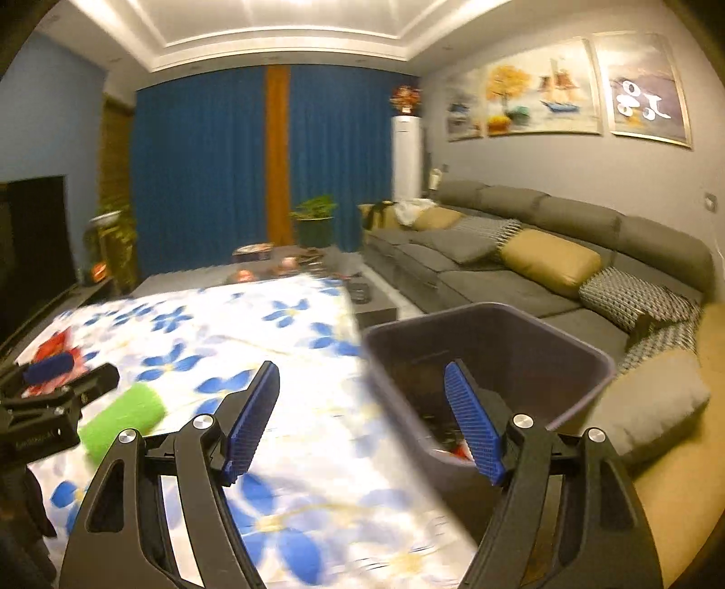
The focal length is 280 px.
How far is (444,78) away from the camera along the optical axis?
2.425 m

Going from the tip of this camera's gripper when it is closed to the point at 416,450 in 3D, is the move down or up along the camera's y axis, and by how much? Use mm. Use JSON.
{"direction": "down", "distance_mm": 82}

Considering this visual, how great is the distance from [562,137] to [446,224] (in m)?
1.248

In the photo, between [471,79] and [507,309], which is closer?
[507,309]

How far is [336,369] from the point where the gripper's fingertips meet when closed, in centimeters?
22.3

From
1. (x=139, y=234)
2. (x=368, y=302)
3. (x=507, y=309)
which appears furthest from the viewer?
(x=139, y=234)

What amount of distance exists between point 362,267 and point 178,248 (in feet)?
7.284

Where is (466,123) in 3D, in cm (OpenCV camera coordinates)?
(109.0, -179.7, 235.1)

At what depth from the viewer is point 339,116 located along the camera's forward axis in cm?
286.5

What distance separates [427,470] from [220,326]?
1.307 ft

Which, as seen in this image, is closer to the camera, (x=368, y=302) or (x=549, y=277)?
(x=368, y=302)

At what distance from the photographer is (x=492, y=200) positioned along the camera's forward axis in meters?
2.017

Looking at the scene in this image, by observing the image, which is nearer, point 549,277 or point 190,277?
point 549,277

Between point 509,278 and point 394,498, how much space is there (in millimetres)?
1537

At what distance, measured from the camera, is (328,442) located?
23.8 centimetres

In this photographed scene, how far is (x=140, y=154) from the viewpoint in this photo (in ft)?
7.297

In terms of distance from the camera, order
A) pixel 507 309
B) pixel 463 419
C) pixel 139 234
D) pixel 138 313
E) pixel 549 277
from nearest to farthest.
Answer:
pixel 463 419, pixel 507 309, pixel 138 313, pixel 549 277, pixel 139 234

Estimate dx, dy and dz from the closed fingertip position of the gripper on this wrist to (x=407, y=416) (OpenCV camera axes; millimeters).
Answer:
(34, 54, 66)

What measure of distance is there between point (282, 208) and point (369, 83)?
1.967 meters

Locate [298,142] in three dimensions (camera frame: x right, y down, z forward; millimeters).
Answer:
(-726, -1791, 2854)

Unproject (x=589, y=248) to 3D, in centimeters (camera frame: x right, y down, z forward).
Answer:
(135.0, -28.1, 123.0)

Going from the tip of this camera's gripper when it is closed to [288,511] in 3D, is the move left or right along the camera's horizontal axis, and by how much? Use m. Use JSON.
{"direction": "left", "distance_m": 0.058}

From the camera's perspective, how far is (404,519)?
159 millimetres

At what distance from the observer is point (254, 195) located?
292.4 centimetres

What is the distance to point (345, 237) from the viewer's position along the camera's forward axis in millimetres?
3433

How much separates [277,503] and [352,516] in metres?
0.061

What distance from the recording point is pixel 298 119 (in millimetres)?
2745
